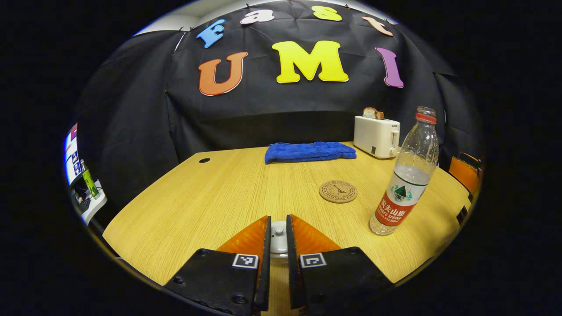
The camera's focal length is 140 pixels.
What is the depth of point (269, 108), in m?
0.61
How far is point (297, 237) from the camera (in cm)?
10.3
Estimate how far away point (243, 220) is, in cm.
23.9
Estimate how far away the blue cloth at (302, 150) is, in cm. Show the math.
Physical size ≈ 35.1 cm
Endpoints: (265, 153), (353, 148)
Size in the image = √((353 - 265)² + (153 - 148)²) = 88 px
Depth = focal length · physical size / size in the image = 140 · 35.1 / 88 = 55.8 cm
